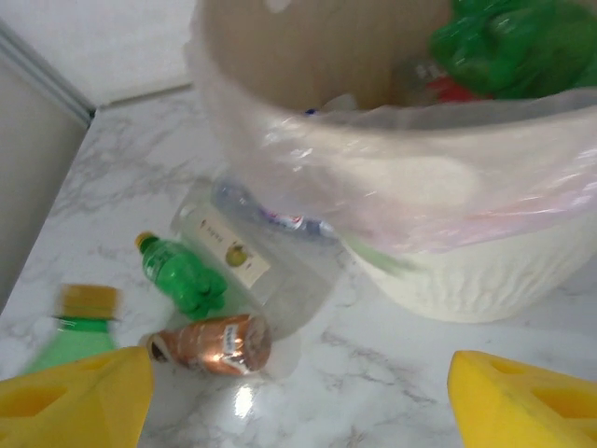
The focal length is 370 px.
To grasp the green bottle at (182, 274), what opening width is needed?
5.8 centimetres

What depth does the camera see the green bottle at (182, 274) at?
42.2 centimetres

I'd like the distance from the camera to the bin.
18.3 centimetres

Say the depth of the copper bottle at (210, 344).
36.6 centimetres

